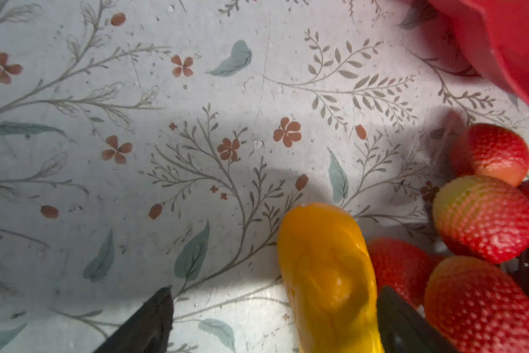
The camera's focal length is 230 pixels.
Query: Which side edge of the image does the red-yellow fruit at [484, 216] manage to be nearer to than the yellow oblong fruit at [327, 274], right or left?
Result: right
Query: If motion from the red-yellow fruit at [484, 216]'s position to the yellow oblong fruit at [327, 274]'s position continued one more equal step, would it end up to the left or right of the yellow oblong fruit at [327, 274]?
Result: left
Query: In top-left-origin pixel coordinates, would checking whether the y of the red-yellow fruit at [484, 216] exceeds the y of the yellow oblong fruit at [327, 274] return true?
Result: no
